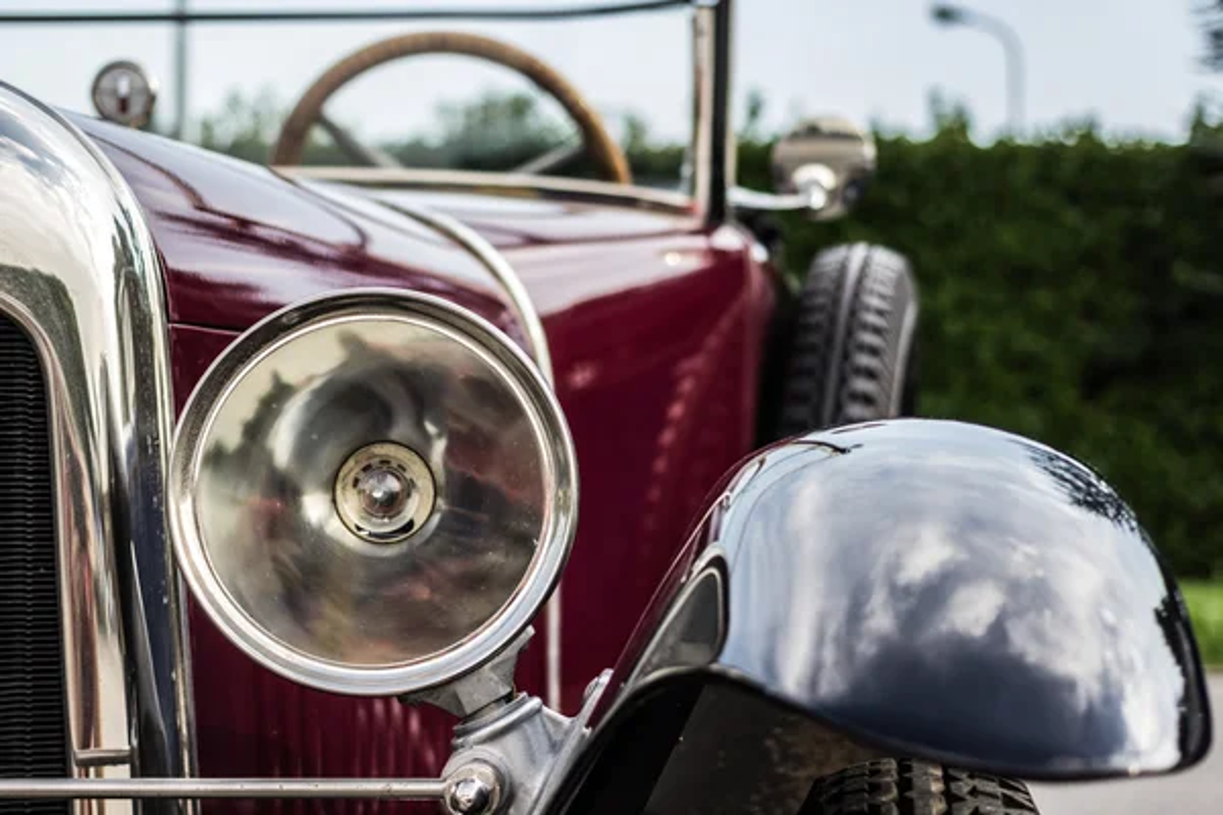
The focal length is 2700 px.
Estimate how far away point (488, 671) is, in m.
1.567
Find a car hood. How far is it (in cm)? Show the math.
Location: (278, 239)
Edges: (74, 121), (506, 300)
Size in pixels = √((506 − 74)² + (300 − 121)²) = 468 px
Real size ≈ 32.4 cm
Distance from the camera = focal length × real size ÷ size in pixels = 2700 × 32.4 ÷ 468 = 186.9 cm
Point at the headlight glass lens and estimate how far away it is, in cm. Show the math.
Location: (371, 492)
Edges: (176, 524), (571, 463)
Size in pixels = √((571 − 176)² + (524 − 463)²) = 400 px
Real size ≈ 23.4 cm
Distance from the camera = focal length × real size ÷ size in pixels = 2700 × 23.4 ÷ 400 = 157.9 cm
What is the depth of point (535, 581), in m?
1.550
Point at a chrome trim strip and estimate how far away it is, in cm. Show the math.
Location: (543, 365)
Edges: (457, 219), (559, 708)
Size in pixels = √((559 − 457)² + (708 − 219)²) = 500 px
Real size ≈ 38.9 cm
Distance from the camera = focal length × real size ÷ size in pixels = 2700 × 38.9 ÷ 500 = 210.1 cm
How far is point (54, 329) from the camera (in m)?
1.638
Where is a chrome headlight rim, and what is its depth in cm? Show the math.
Location: (331, 669)
Edges: (196, 388), (547, 600)
Size in pixels = √((547 − 196)² + (600 − 388)²) = 410 px
Real size ≈ 23.5 cm
Distance from the camera = focal length × real size ÷ size in pixels = 2700 × 23.5 ÷ 410 = 154.8 cm
